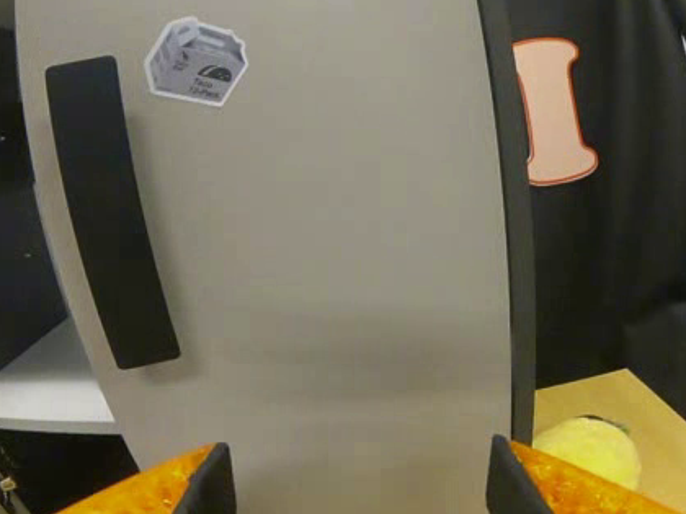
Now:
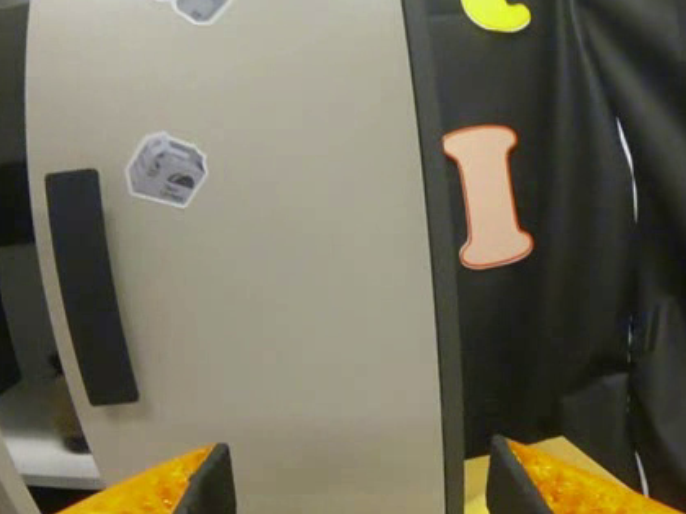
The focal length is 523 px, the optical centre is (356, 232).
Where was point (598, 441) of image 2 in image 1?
[662, 376]
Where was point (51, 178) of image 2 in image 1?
[53, 73]
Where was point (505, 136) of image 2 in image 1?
[566, 49]
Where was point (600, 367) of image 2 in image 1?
[666, 296]
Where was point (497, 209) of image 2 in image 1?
[560, 124]
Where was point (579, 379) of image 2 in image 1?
[644, 308]
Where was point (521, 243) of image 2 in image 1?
[586, 161]
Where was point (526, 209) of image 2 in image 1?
[590, 125]
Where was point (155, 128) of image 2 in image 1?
[182, 13]
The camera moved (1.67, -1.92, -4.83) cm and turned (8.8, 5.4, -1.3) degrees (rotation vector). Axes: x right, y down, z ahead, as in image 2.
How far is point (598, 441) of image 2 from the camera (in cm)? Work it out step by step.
Match in image 1: (662, 376)
Lens distortion: too large to triangulate
Estimated depth ≈ 95.5 cm
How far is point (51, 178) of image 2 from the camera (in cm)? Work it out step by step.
Match in image 1: (53, 73)
Lens distortion: too large to triangulate
Estimated depth ≈ 22.7 cm
